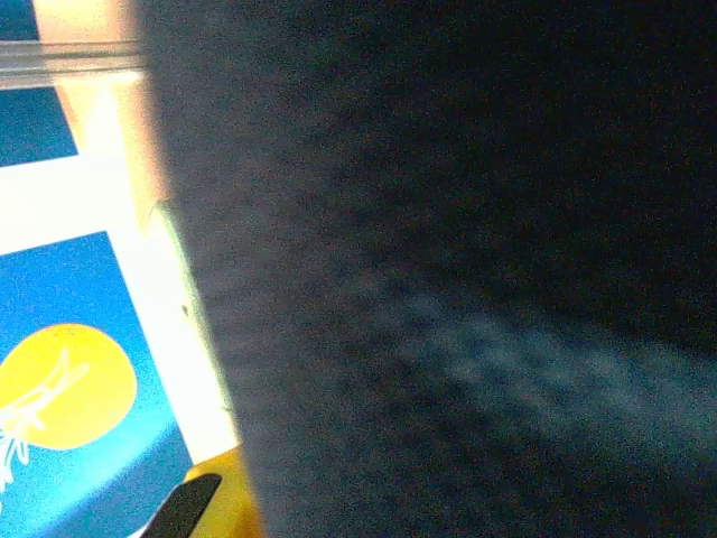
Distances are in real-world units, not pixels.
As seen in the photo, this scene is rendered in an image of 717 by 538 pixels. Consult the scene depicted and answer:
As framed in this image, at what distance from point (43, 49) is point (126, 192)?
206 millimetres

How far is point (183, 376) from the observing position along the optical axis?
2.151 feet

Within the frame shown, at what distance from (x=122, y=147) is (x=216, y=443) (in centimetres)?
46.6

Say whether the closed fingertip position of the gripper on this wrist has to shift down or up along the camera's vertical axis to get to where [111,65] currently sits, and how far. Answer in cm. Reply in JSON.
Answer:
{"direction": "up", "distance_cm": 32.9}

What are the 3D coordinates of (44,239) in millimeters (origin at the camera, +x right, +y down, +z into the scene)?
(-416, -40, 581)

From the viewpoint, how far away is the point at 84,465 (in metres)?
0.578

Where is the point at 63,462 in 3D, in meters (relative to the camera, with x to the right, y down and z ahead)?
(-0.381, 0.251, 0.567)

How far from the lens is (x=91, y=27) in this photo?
0.573 metres

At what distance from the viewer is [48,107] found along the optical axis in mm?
599

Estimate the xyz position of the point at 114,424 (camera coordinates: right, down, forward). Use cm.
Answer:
(-33.3, 21.4, 60.2)

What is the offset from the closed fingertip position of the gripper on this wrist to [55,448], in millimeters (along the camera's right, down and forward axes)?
(-391, 199, 470)

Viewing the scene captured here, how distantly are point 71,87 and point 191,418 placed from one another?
50.6cm

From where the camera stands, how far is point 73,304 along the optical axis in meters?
0.591

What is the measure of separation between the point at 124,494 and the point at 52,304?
278mm

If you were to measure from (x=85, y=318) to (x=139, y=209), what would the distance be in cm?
17.2

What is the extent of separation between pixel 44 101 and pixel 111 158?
0.107 meters

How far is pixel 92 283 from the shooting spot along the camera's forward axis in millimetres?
606

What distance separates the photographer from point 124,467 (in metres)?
0.603

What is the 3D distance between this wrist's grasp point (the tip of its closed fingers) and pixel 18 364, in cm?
63.6

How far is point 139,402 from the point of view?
0.620m

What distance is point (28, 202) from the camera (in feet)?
1.892
